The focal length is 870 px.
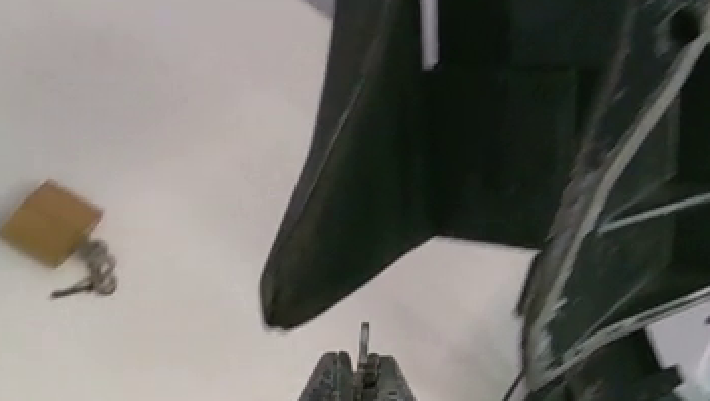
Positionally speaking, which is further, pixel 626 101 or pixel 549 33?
pixel 549 33

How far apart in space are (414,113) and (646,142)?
70 millimetres

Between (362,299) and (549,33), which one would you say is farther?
(362,299)

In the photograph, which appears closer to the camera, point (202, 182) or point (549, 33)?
point (549, 33)

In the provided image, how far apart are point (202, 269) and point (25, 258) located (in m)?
0.122

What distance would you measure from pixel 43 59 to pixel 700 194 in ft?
2.005

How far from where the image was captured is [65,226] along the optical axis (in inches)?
23.48

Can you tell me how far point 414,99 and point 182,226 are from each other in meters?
0.446

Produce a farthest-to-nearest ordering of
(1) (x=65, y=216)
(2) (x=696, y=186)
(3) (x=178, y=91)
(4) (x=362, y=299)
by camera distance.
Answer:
1. (3) (x=178, y=91)
2. (4) (x=362, y=299)
3. (1) (x=65, y=216)
4. (2) (x=696, y=186)

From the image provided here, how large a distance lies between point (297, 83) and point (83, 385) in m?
0.362

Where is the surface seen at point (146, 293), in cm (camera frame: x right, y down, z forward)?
(-14.6, 6.5, 60.4)

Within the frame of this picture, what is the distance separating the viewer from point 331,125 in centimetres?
21.2

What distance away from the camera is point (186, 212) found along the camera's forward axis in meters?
0.662

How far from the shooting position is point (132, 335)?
58.1cm

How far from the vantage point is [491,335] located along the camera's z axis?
2.319ft

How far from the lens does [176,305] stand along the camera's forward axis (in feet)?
1.994

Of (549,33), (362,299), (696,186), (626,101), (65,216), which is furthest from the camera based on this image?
(362,299)

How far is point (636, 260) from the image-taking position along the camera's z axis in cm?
18.9

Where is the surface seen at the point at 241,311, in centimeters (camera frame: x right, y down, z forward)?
(-8.2, 8.1, 62.5)

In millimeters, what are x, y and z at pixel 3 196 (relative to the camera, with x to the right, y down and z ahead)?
(-246, -2, 611)

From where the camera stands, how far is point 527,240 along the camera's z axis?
0.240 metres

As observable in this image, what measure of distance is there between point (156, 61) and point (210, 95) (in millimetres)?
54

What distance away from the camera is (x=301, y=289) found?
7.70 inches
